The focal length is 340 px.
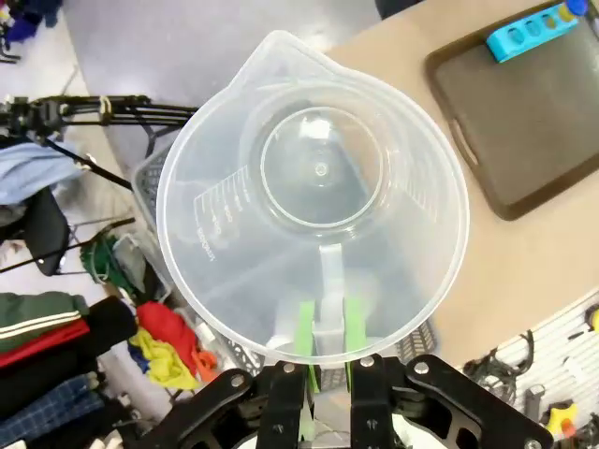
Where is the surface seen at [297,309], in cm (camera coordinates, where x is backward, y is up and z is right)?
(-13.1, -3.1, -0.2)

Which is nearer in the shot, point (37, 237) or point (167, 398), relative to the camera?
point (37, 237)

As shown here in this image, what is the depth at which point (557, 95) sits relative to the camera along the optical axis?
41.6cm

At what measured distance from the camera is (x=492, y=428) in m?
0.07

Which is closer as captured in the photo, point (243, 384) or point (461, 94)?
point (243, 384)

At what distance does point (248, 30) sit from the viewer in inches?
53.40

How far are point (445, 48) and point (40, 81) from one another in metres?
2.51

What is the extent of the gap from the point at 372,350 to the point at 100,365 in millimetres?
2639

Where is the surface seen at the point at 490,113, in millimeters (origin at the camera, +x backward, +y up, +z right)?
(-456, 183, 297)

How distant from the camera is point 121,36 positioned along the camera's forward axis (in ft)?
4.92

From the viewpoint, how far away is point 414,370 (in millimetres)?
96

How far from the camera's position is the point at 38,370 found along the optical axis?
829mm

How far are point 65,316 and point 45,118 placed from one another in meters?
0.67

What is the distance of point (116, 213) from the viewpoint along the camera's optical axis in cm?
175.5

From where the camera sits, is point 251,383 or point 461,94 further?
point 461,94

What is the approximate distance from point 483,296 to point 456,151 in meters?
0.25

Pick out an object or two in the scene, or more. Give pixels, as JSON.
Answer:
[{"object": "clear beaker", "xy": [318, 187]}]

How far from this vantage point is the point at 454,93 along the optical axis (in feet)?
1.52
